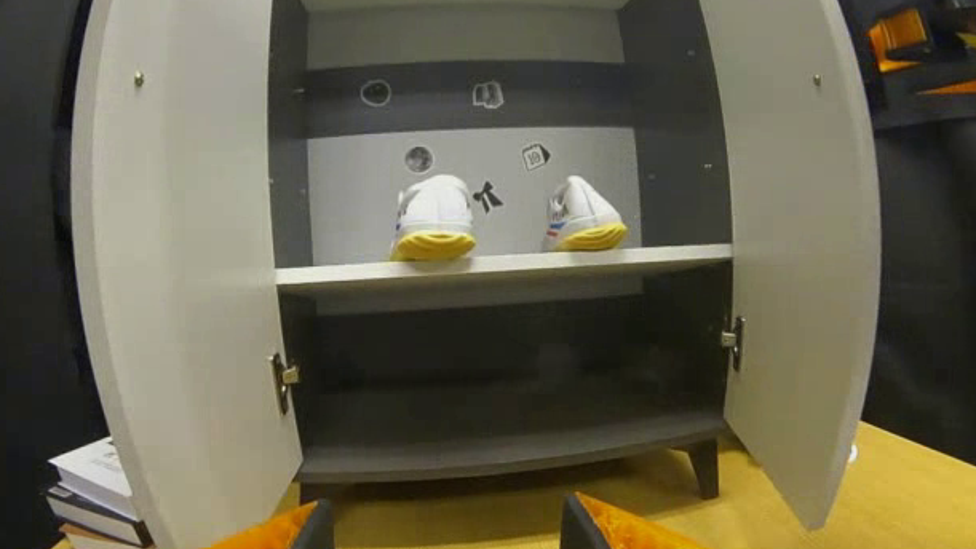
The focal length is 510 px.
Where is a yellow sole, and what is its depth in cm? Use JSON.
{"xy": [427, 244], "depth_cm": 42.1}
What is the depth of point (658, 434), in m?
0.47
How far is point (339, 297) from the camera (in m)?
0.70
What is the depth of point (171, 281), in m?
0.26
